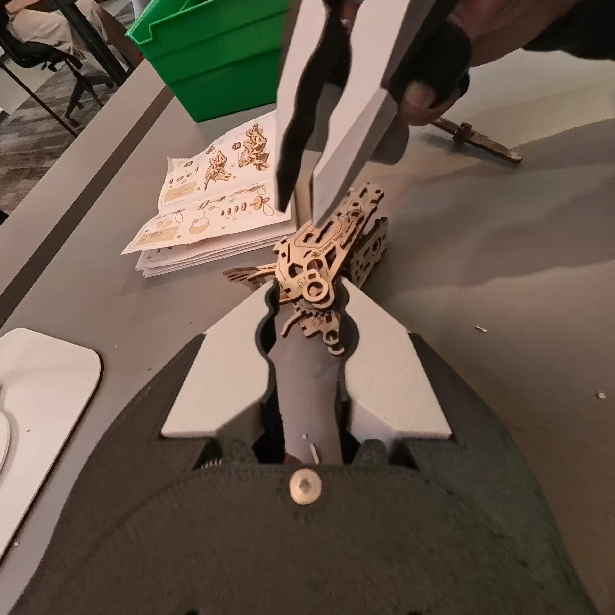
The distance between the lens and pixel [137, 83] is 51.0 centimeters.
From where the picture was taken, pixel [29, 176] is about 221.3 centimeters away.
In camera coordinates, pixel [173, 51] has a depth of 29.2 centimeters.
The extra depth of pixel [32, 401] over pixel [352, 149] is 10.8 centimeters.
Looking through the camera, pixel [102, 401] is about 21.2 centimeters away.
